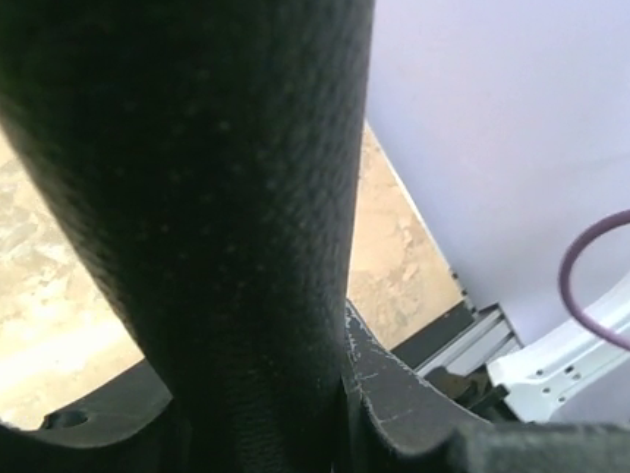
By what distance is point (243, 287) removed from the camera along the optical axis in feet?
0.218

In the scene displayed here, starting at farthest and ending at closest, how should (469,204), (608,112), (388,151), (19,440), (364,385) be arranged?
(388,151), (469,204), (608,112), (364,385), (19,440)

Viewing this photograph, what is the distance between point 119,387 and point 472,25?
2.717 ft

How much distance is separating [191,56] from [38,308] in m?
0.497

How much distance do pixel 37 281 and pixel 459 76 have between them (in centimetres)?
63.4

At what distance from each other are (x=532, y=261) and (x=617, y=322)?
1.048 ft

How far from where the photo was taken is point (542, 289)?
835mm

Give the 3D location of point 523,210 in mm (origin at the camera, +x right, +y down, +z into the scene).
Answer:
(303, -39, 825)

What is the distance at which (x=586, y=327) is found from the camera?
534 millimetres

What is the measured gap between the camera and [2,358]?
45.1 centimetres

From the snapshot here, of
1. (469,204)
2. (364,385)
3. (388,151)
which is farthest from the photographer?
(388,151)

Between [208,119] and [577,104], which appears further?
[577,104]

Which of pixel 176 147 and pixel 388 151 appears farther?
pixel 388 151

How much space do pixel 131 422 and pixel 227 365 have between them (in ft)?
0.044

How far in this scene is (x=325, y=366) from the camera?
0.285 ft

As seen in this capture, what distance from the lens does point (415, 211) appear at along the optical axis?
0.880 metres

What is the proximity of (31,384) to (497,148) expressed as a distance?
66.3cm

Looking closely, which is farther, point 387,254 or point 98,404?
point 387,254

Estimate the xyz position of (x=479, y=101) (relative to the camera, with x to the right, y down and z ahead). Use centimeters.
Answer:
(24.1, -19.7, 82.7)

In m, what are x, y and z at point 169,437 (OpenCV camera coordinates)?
(-0.016, 0.023, 0.065)

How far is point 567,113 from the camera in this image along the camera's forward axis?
750mm

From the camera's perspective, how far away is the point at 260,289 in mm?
68

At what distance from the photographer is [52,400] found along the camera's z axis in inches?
18.15
